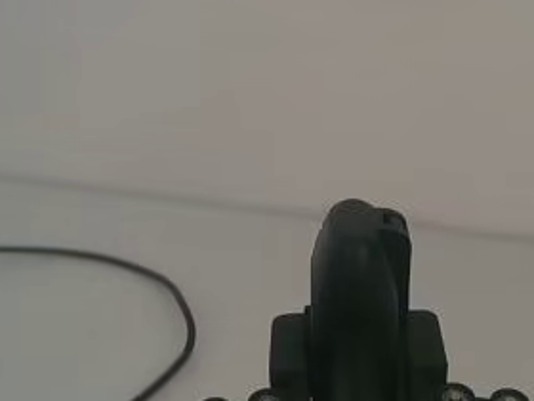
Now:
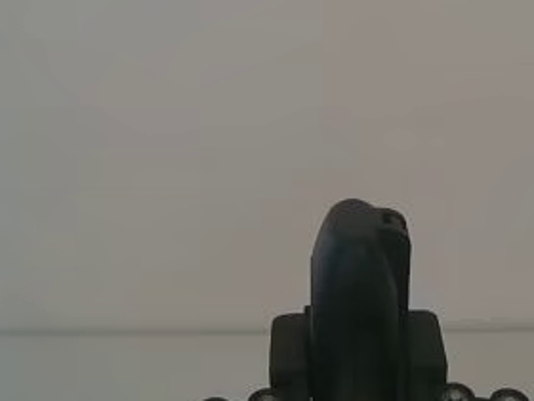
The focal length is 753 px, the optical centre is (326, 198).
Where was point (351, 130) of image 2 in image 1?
out of view
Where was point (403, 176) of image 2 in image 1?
[331, 50]
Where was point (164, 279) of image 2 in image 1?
[48, 118]
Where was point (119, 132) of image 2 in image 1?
out of view
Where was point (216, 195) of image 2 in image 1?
[129, 33]
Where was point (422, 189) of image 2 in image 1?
[347, 68]
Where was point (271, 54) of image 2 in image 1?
out of view
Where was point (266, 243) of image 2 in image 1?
[170, 96]
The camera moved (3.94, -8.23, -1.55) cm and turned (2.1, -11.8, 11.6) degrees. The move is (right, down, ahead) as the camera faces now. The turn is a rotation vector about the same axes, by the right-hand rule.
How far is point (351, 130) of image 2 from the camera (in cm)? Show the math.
In image 1: out of view, so can't triangulate
Depth by eye: about 55.2 cm
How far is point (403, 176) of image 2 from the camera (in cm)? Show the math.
In image 1: (331, 50)
Lens distortion: small
With the camera's turn undone = (331, 50) rotated by (-2.1, 11.8, -11.6) degrees = (459, 62)
Shift in y = 62 - 176 = -114 px
Pixels from centre = 62 - 198 = -136 px
Depth = (focal length * move down - pixels from centre * move ahead) / shift = (753 * (-8.23) - (-136) * (-1.55)) / (-114) = (-6197.19 - 210.8) / (-114) = -6407.99 / (-114) = 56.2 cm
